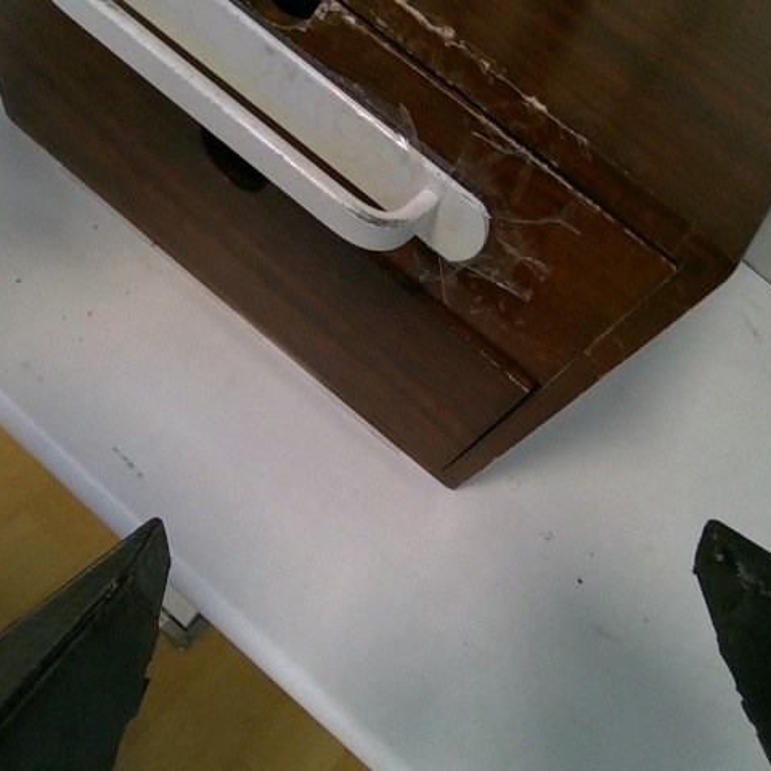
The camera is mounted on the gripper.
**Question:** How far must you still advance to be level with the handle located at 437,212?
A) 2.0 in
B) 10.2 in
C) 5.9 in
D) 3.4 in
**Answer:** C

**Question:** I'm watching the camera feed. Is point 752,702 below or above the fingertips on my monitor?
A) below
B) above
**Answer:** A

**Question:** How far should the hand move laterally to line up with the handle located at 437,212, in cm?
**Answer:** 1.6 cm right.

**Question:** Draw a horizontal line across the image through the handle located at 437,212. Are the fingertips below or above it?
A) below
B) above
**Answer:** A

